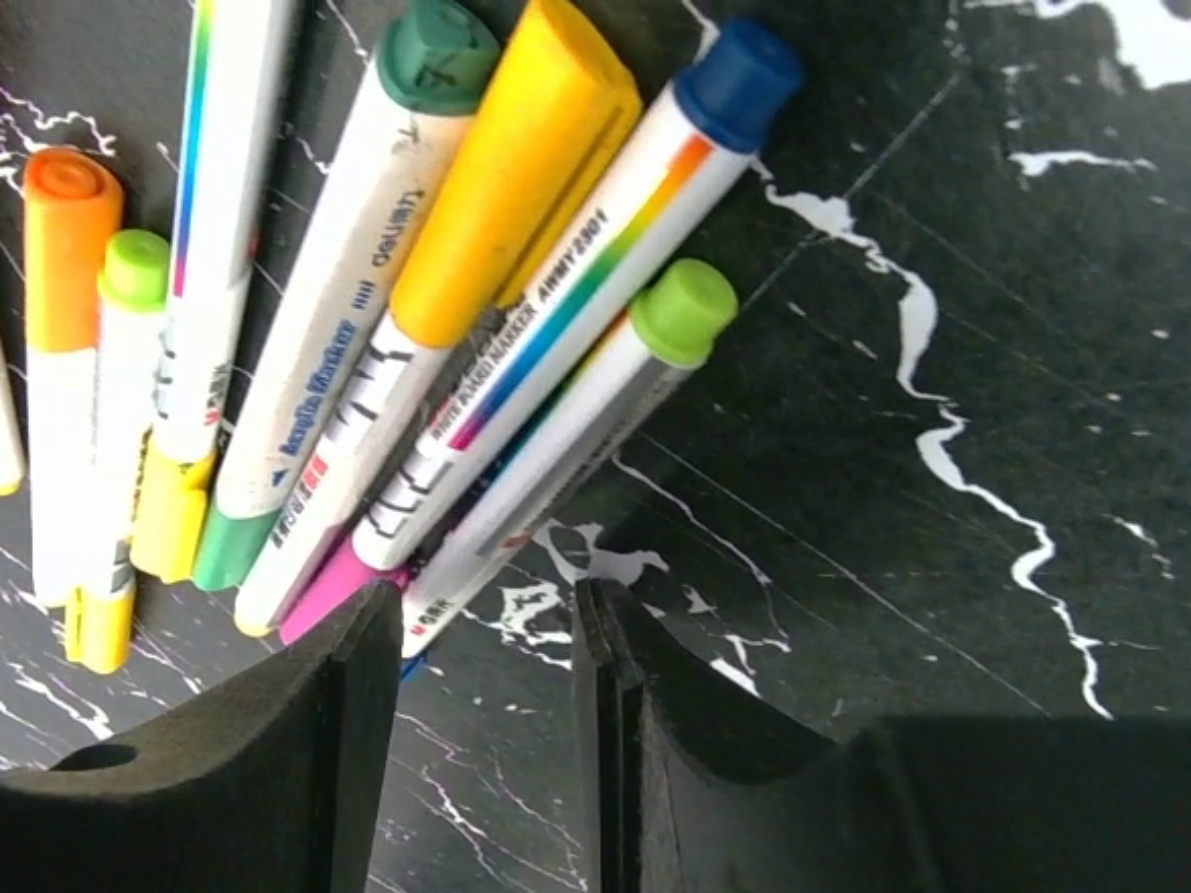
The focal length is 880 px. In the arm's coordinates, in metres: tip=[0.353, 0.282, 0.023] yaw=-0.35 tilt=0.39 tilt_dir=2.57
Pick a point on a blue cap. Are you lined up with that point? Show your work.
Blue cap: at (743, 80)
Spot straight below the gripper: (484, 597)
Gap right in the picture ≈ 0.028 m
Gap up in the picture ≈ 0.089 m
Picture right, in the arm's axes = (cos(yaw), sin(yaw)) = (cos(-0.35), sin(-0.35)) = (0.939, -0.343)
Picture up, in the arm's axes = (-sin(yaw), cos(yaw)) = (0.343, 0.939)
Move = gap right × picture right + gap up × picture up = 0.028 × (0.939, -0.343) + 0.089 × (0.343, 0.939) = (0.057, 0.074) m
Target = tip + move = (0.353, 0.282) + (0.057, 0.074) = (0.410, 0.356) m
Length of the move = √(0.057² + 0.074²) = 0.093 m
Lined up (within 0.02 m)? 0.093 ≥ 0.02, so no
